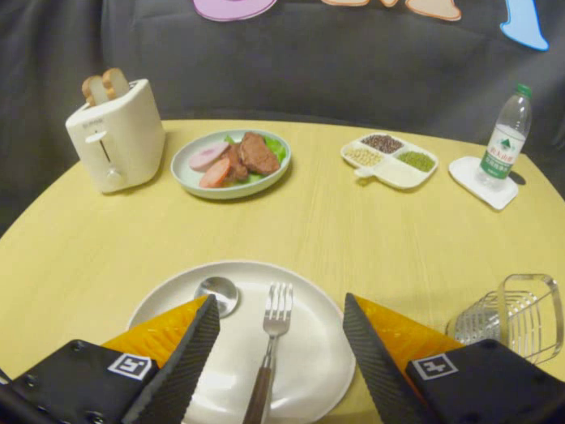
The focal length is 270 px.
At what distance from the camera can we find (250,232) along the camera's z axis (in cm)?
35.2

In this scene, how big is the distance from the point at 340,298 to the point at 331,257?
0.205ft

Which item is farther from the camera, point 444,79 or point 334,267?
point 444,79

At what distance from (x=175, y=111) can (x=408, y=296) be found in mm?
827

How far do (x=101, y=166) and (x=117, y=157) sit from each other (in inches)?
1.56

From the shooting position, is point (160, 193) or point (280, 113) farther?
point (280, 113)

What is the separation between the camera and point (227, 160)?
41.4 centimetres

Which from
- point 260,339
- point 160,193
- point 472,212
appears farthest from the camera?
point 160,193

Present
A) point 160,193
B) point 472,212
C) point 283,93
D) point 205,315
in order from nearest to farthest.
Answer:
point 205,315, point 472,212, point 160,193, point 283,93

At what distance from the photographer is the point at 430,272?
282mm

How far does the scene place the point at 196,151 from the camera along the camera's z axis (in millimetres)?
491

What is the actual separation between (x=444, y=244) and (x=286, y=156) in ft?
0.978

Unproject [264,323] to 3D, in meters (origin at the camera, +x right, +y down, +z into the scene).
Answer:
(-0.018, 0.127, 0.243)

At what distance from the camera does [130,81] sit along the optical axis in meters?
0.664

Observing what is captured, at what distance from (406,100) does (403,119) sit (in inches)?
2.49

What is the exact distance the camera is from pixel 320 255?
31.7cm

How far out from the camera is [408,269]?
289 mm

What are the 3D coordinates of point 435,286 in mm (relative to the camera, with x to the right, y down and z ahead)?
(180, 104, 266)

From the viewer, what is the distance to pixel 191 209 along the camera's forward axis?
1.274ft

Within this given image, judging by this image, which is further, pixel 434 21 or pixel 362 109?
pixel 362 109

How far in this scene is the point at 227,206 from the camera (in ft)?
1.278

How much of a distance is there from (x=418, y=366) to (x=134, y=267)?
344mm

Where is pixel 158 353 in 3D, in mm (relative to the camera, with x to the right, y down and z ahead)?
(-47, 62, 78)
